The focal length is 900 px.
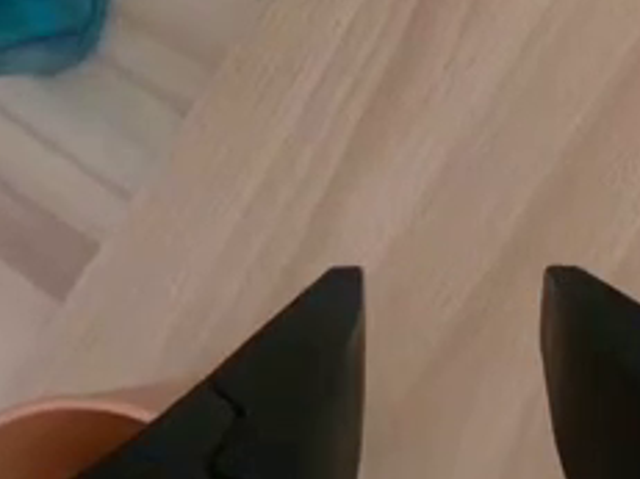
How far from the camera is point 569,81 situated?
28.8 centimetres

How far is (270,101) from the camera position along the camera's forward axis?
1.003 ft

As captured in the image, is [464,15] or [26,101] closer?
[464,15]

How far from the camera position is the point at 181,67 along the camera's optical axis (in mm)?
356

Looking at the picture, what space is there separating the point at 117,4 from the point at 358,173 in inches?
5.30

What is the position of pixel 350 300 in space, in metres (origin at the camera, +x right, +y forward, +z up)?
(0.003, 0.095, -0.006)

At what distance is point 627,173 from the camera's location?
0.933 ft

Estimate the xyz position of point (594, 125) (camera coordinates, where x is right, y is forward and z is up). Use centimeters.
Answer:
(9.0, 28.6, 3.7)

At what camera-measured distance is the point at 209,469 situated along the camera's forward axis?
0.204 feet

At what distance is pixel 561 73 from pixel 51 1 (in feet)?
0.58

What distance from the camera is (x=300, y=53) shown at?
30.4 cm

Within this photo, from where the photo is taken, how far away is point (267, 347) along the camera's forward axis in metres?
0.08

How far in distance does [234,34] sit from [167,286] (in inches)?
4.18

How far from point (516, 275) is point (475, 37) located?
8.1cm

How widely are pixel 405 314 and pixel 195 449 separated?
0.771 feet

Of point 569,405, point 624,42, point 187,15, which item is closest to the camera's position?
point 569,405

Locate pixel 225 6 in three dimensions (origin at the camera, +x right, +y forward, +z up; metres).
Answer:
(-0.037, 0.352, 0.093)

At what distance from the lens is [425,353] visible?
11.63 inches

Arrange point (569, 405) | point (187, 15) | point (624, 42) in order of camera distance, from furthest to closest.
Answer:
point (187, 15) → point (624, 42) → point (569, 405)

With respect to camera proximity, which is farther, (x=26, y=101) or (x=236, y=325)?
(x=26, y=101)

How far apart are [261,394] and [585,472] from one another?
1.51 inches

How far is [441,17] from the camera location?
0.29m
